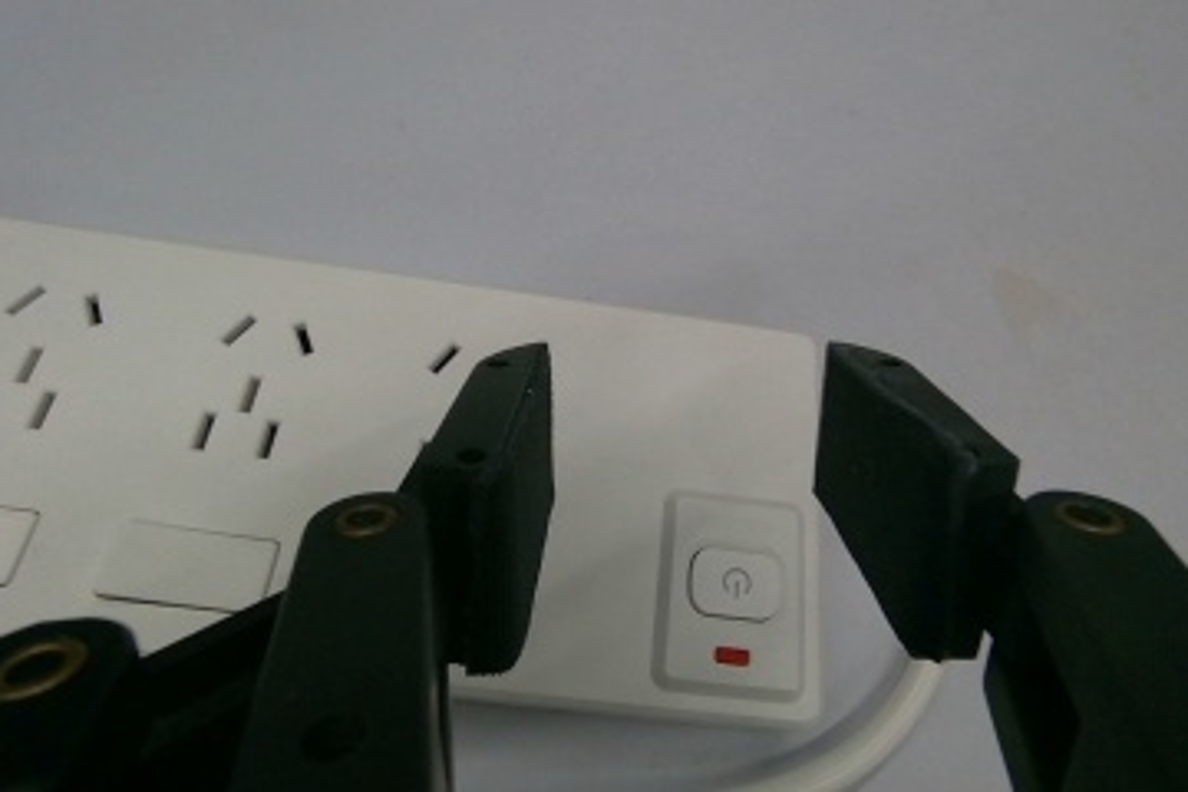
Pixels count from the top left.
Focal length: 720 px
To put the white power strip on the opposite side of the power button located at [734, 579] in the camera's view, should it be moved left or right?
right
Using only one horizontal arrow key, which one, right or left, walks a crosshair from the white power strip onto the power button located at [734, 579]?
right
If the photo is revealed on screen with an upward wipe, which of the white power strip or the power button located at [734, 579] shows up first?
the power button
